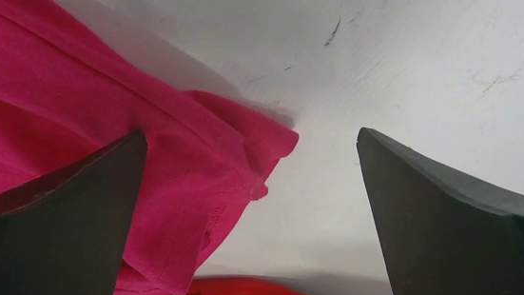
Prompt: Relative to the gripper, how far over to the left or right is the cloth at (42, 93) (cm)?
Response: 7.5 cm to the left.

